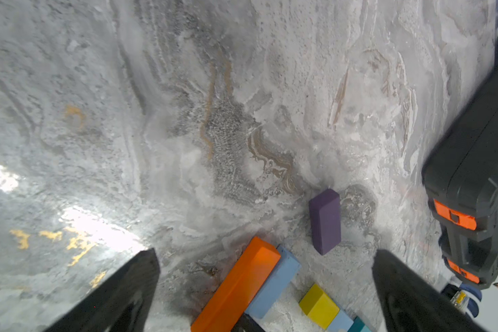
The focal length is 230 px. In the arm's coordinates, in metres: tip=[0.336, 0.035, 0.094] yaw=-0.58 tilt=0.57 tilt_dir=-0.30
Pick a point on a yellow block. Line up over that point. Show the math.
Yellow block: at (319, 304)
Going straight down, the gripper lands at: (204, 177)
Error right in the picture ≈ 0.113 m
Error up in the picture ≈ -0.178 m
Picture right, in the arm's axes = (cos(yaw), sin(yaw)) = (cos(-0.58), sin(-0.58)) = (0.836, -0.548)
Picture up, in the arm's axes = (-sin(yaw), cos(yaw)) = (0.548, 0.836)
Move = error right · picture right + error up · picture up = 0.113 · (0.836, -0.548) + (-0.178) · (0.548, 0.836) = (-0.003, -0.211) m
New position = tip + move = (0.336, 0.035) + (-0.003, -0.211) = (0.333, -0.176) m
Length of the move = √((-0.003)² + (-0.211)²) = 0.211 m
Lined up already (within 0.02 m)? 0.211 ≥ 0.02, so no
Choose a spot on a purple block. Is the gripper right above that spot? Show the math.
Purple block: at (325, 221)
Going straight down, the gripper lands at: (204, 177)
Error right in the picture ≈ 0.110 m
Error up in the picture ≈ -0.070 m
Picture right, in the arm's axes = (cos(yaw), sin(yaw)) = (cos(-0.58), sin(-0.58)) = (0.836, -0.548)
Picture up, in the arm's axes = (-sin(yaw), cos(yaw)) = (0.548, 0.836)
Move = error right · picture right + error up · picture up = 0.110 · (0.836, -0.548) + (-0.070) · (0.548, 0.836) = (0.054, -0.119) m
New position = tip + move = (0.336, 0.035) + (0.054, -0.119) = (0.390, -0.084) m
Length of the move = √(0.054² + (-0.119)²) = 0.131 m
Lined up (within 0.02 m)? 0.131 ≥ 0.02, so no
